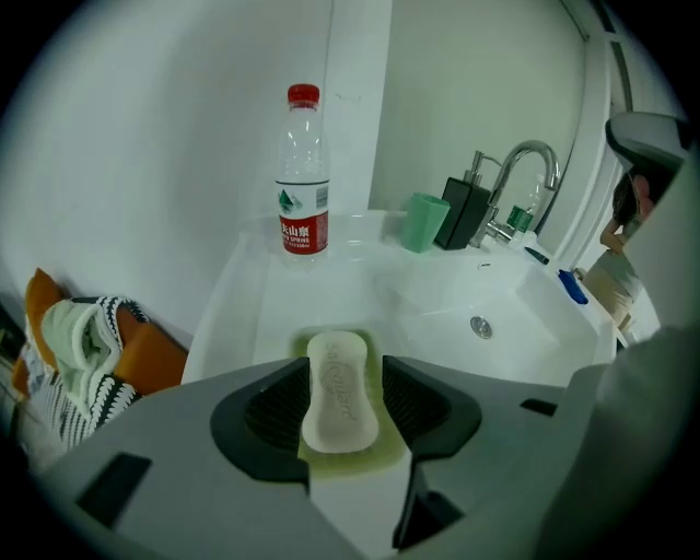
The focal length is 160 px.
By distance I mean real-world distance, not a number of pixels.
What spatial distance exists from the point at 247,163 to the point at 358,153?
0.196 m

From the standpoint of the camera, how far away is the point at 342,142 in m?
0.239

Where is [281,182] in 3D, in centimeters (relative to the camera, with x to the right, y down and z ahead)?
(-8.2, -11.5, 17.2)

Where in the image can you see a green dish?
(366, 461)

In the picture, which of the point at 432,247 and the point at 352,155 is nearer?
the point at 352,155

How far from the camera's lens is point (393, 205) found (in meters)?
0.490

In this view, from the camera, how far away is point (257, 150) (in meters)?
0.217

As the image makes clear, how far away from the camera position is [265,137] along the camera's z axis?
8.10 inches

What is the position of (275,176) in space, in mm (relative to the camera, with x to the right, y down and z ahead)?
(-134, -183, 253)

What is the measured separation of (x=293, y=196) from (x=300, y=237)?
0.054 metres

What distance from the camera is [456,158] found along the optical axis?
419mm

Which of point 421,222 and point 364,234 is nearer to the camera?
point 421,222

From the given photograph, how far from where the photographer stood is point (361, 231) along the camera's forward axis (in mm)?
320

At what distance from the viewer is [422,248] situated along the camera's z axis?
0.943ft

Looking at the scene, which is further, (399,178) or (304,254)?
(399,178)

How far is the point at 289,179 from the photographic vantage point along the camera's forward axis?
173mm

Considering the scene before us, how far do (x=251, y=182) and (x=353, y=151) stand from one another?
0.635 ft

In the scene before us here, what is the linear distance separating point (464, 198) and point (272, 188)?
0.350 meters
